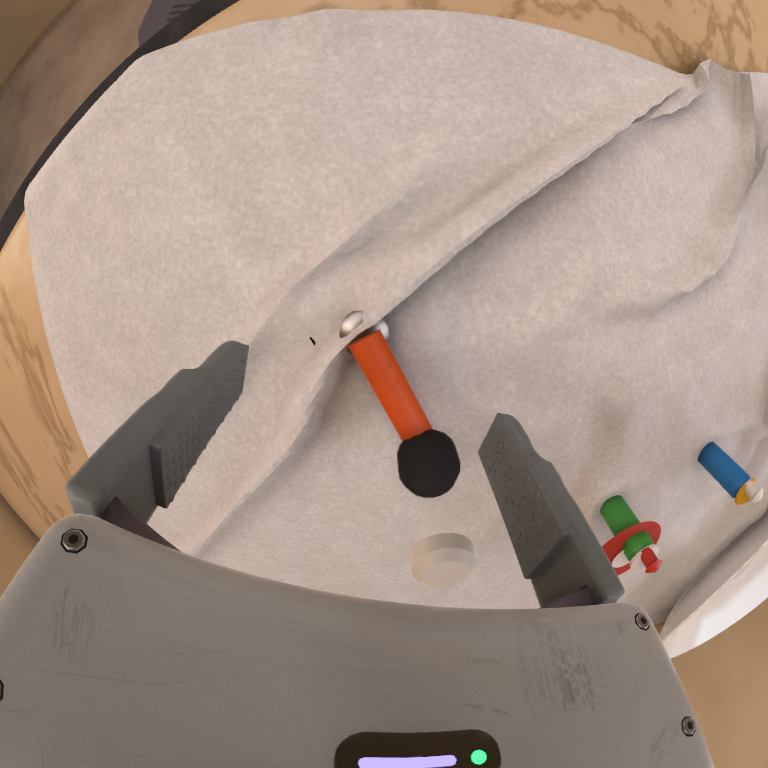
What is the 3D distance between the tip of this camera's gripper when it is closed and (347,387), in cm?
8.8

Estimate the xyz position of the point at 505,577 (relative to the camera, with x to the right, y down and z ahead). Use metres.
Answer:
(0.133, 0.211, 0.342)

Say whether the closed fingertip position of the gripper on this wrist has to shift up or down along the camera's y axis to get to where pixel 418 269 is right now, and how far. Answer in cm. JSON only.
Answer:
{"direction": "up", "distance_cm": 6.7}

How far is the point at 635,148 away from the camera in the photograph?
167 millimetres

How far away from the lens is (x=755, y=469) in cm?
27.2

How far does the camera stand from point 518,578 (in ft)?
1.132

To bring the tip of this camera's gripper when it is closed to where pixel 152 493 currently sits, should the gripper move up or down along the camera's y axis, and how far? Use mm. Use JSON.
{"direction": "down", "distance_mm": 20}

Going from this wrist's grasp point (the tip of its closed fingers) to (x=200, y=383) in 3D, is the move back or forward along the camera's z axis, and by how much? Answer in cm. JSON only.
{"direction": "back", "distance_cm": 4.7}

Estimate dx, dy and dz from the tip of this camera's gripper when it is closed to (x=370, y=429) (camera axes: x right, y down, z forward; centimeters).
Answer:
(-0.4, 2.4, 10.9)

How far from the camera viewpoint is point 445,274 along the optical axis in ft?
0.680

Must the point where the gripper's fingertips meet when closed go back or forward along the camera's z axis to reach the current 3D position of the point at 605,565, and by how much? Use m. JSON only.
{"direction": "back", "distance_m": 0.070}

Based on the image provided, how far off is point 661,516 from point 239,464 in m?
0.426

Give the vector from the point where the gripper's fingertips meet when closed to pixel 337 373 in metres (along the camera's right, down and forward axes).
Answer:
(-0.023, -0.014, 0.074)

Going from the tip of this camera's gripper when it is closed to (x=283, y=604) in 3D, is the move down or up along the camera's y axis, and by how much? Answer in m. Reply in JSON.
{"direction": "down", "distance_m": 0.020}

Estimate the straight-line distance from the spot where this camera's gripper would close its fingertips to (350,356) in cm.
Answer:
7.8

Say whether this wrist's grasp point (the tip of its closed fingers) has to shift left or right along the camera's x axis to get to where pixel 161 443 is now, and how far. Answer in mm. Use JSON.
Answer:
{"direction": "left", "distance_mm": 46}

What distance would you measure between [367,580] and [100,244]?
14.98 inches

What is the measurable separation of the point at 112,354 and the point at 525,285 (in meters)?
0.304

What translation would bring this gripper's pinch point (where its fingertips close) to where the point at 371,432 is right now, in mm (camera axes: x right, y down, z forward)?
(-4, 27, 111)

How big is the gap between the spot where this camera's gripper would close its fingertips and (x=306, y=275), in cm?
9.6
